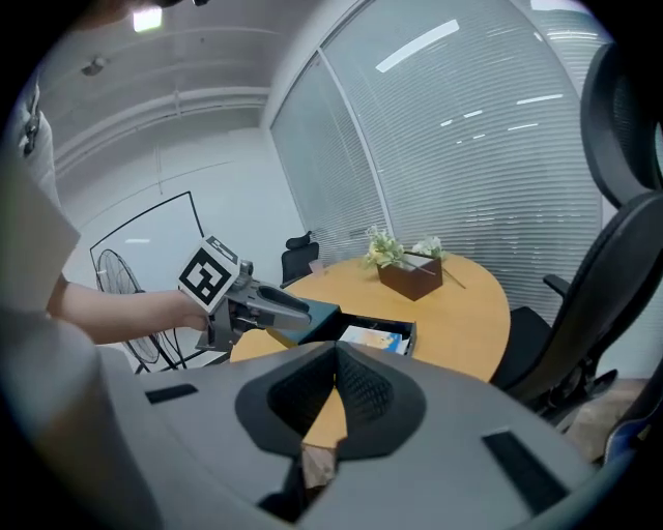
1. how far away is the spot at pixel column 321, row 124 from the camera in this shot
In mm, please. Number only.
946
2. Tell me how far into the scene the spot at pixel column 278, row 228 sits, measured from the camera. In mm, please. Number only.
1686
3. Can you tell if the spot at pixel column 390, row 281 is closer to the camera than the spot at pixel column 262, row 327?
Nope
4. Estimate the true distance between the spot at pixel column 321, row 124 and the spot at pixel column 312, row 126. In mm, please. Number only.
121
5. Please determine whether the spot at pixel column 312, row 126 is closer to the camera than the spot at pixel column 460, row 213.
Nope
